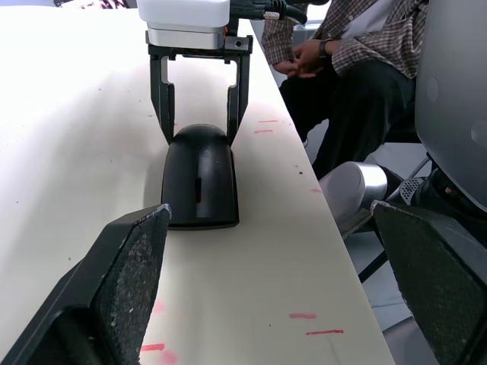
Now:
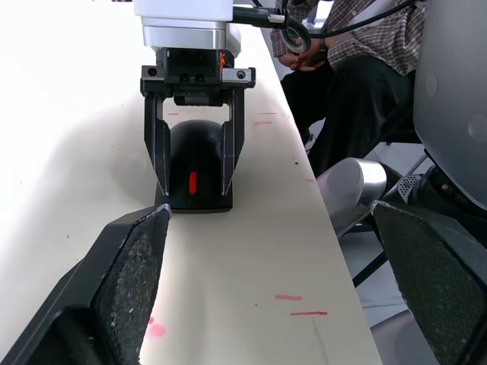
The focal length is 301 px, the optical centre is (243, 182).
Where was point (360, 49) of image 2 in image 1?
[367, 54]
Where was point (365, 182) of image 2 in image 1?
[366, 185]
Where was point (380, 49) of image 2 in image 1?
[388, 54]
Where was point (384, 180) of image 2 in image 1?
[385, 183]
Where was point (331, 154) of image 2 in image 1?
[336, 160]
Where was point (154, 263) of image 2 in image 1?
on the gripper
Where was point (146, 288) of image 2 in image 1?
on the gripper
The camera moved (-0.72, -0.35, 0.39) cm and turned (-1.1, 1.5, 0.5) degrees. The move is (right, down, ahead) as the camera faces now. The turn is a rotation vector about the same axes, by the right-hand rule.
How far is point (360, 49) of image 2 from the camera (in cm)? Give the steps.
In image 1: (367, 54)
Lens distortion: small
Corrected for the turn = (367, 54) rotated by (1.1, -1.5, -0.5) degrees = (358, 47)
Parallax in x = 358 − 360 = -2 px, too small to triangulate
Depth by eye ≈ 86.0 cm
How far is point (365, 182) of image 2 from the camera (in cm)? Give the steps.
In image 1: (366, 185)
Lens distortion: small
Corrected for the turn = (366, 185) rotated by (1.1, -1.5, -0.5) degrees = (357, 178)
Parallax in x = 357 − 365 = -8 px, too small to triangulate
Depth by eye ≈ 41.2 cm
